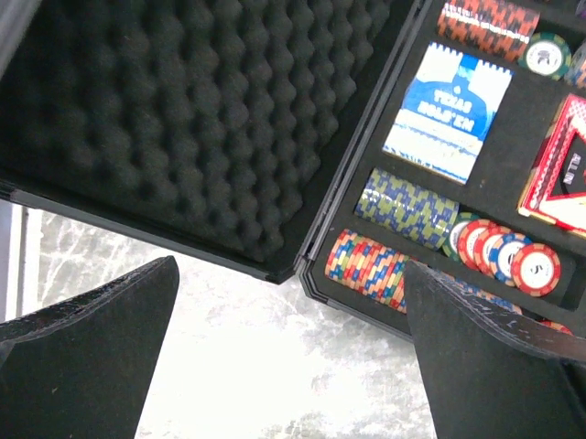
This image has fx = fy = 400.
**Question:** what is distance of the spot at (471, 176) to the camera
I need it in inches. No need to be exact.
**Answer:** 11 in.

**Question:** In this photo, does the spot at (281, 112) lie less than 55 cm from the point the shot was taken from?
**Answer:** Yes.

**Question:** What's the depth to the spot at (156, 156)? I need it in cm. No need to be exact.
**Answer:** 22 cm.

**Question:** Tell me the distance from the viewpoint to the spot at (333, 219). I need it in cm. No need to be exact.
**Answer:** 30 cm.

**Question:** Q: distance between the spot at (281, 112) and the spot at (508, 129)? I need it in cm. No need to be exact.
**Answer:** 17 cm.

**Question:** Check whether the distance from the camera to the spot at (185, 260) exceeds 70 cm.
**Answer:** No.

